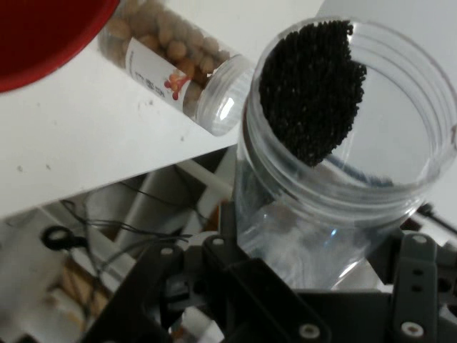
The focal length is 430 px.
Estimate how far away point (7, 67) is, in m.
0.224
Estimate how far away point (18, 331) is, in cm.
178.7
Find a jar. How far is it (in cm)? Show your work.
Location: (191, 71)
Endpoints: (156, 94), (201, 30)
Apparent size = sqrt((201 - 156)**2 + (94 - 30)**2) = 78 px
Real size ~ 6.1 cm
Depth = focal length * real size / apparent size = 430 * 6.1 / 78 = 33.6 cm
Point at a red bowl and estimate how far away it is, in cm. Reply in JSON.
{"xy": [43, 32], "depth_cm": 24.1}
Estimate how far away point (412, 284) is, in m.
0.112
